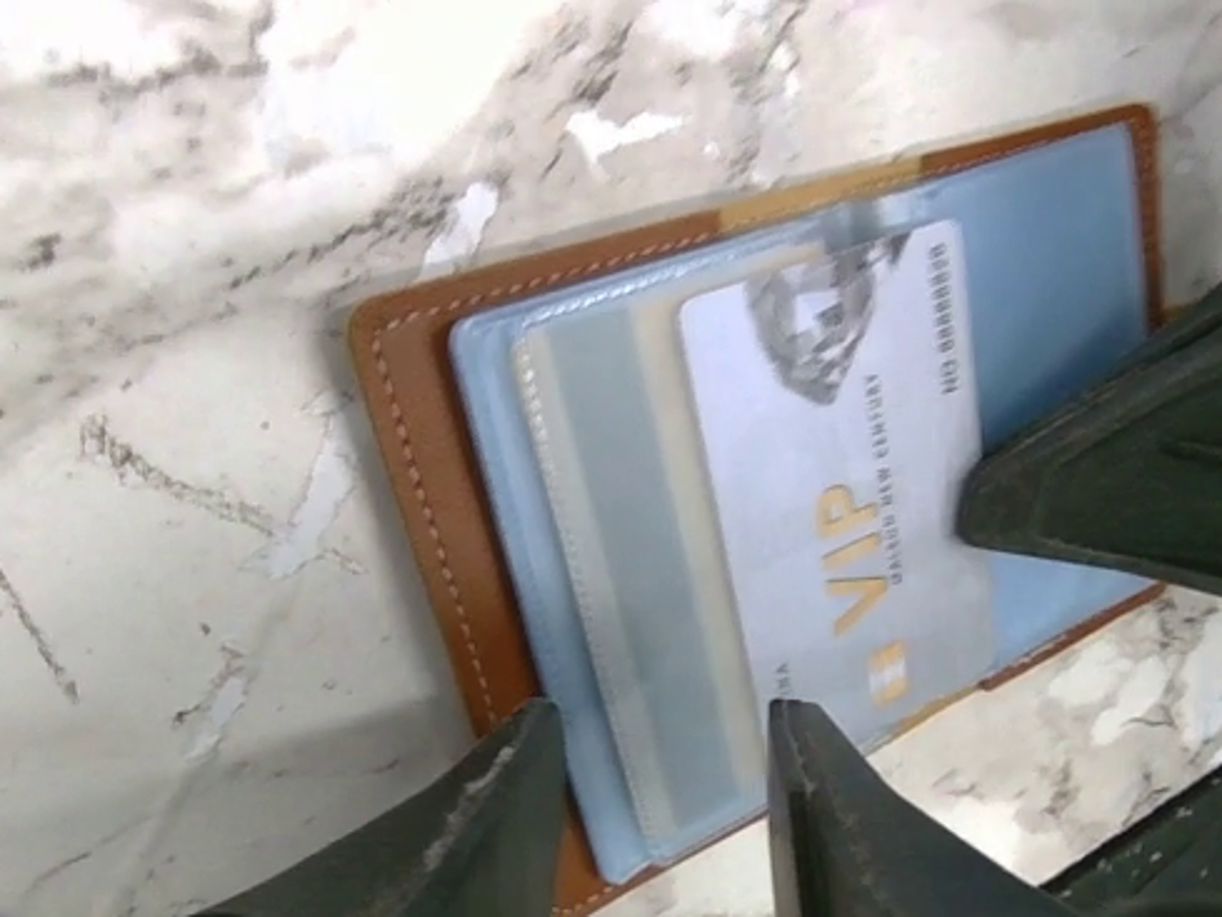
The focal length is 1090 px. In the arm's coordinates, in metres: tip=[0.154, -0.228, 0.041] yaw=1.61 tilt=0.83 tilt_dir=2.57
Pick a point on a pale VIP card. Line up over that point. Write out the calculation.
Pale VIP card: pixel (825, 348)
Where the gripper would land: (605, 687)
Offset right in the image ~ 0.039 m
Offset up in the image ~ 0.051 m
Image right, in the arm's axes = (cos(yaw), sin(yaw)) = (cos(1.61), sin(1.61)) = (-0.039, 0.999)
Image up, in the arm's axes = (-sin(yaw), cos(yaw)) = (-0.999, -0.039)
Move = offset right * image right + offset up * image up = 0.039 * (-0.039, 0.999) + 0.051 * (-0.999, -0.039) = (-0.052, 0.037) m
New position = tip + move = (0.154, -0.228) + (-0.052, 0.037) = (0.102, -0.191) m
Distance to move = sqrt((-0.052)**2 + 0.037**2) = 0.064 m
Lined up before the move (within 0.02 m)? 0.064 >= 0.02, so no
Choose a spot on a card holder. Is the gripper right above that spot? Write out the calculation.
Card holder: pixel (398, 323)
Where the gripper would land: (605, 687)
Offset right in the image ~ -0.028 m
Offset up in the image ~ 0.053 m
Image right, in the arm's axes = (cos(yaw), sin(yaw)) = (cos(1.61), sin(1.61)) = (-0.039, 0.999)
Image up, in the arm's axes = (-sin(yaw), cos(yaw)) = (-0.999, -0.039)
Move = offset right * image right + offset up * image up = -0.028 * (-0.039, 0.999) + 0.053 * (-0.999, -0.039) = (-0.052, -0.030) m
New position = tip + move = (0.154, -0.228) + (-0.052, -0.030) = (0.102, -0.258) m
Distance to move = sqrt((-0.052)**2 + (-0.030)**2) = 0.060 m
Lined up (within 0.02 m)? 0.060 >= 0.02, so no
